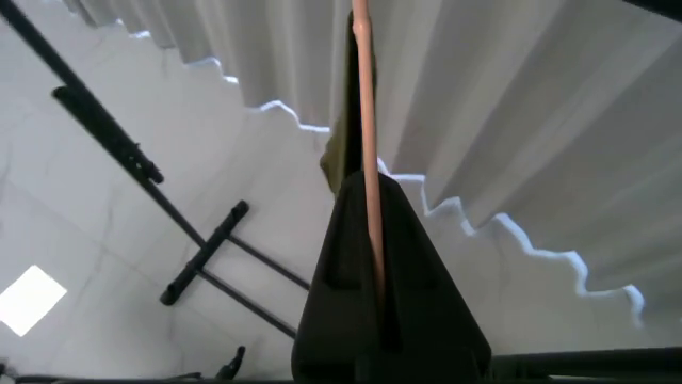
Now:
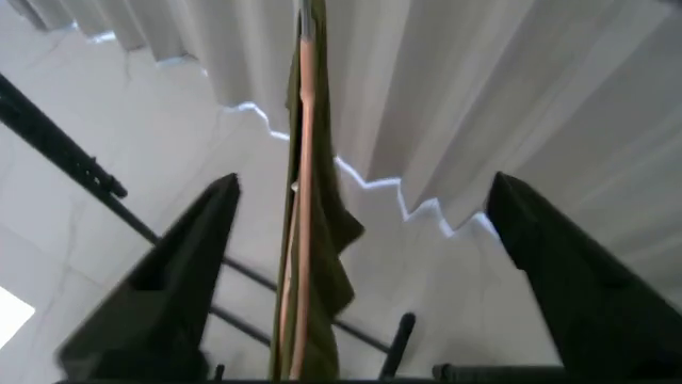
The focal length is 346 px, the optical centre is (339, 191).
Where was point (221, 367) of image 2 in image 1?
[241, 350]
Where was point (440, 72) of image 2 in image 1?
[467, 71]
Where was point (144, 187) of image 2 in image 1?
[177, 174]
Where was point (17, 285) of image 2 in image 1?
[60, 262]
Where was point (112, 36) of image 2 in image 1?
[148, 34]
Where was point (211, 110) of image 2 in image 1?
[241, 105]
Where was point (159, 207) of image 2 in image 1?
[190, 194]
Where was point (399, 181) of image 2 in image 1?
[422, 178]
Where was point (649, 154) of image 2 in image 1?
[680, 158]
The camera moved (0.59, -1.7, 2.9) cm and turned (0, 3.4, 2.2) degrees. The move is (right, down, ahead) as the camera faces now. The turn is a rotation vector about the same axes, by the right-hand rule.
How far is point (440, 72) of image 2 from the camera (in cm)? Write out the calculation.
In image 1: (467, 71)
Lens distortion: small
Without the rotation = (467, 71) rotated by (0, -3.4, -2.2) degrees = (440, 69)
Disparity in y = 69 - 72 = -3 px, too small to triangulate
Depth by eye ~ 83.1 cm
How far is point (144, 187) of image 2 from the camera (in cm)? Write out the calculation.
In image 1: (177, 174)
Lens distortion: small
Without the rotation = (177, 174) rotated by (0, -3.4, -2.2) degrees = (151, 180)
Disparity in x = 151 - 144 = 7 px, too small to triangulate
Depth by eye ~ 121.4 cm
